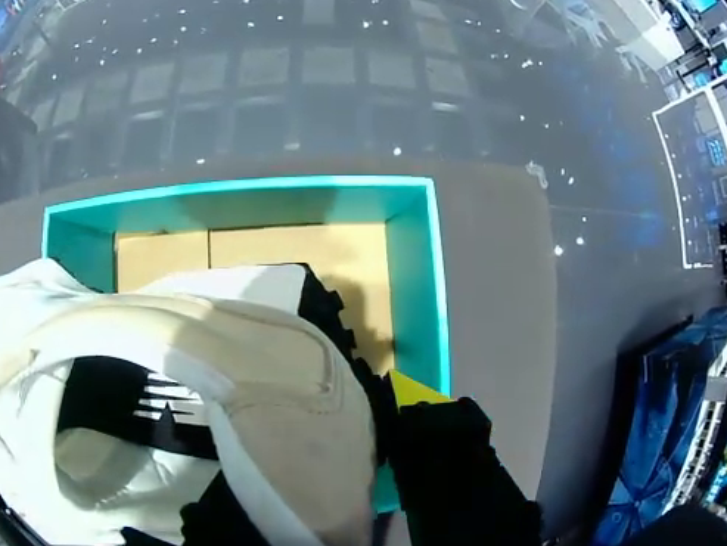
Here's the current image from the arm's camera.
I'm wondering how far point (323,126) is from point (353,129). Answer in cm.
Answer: 4
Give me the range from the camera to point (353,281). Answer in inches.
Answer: 14
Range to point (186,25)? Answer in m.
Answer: 0.34
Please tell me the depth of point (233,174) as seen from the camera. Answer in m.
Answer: 0.35
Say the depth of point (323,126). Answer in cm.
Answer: 38
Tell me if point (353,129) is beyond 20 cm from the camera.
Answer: yes
